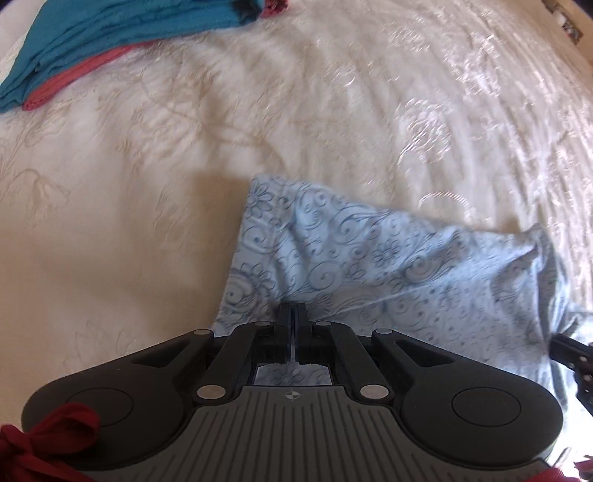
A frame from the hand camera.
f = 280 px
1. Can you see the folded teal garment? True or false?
True
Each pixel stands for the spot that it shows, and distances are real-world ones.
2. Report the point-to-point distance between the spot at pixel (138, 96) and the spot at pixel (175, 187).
9.8 centimeters
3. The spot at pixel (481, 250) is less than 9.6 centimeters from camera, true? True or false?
False
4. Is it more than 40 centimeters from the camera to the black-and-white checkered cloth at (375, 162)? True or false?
Not visible
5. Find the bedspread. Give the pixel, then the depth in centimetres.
(259, 130), 16.8 centimeters
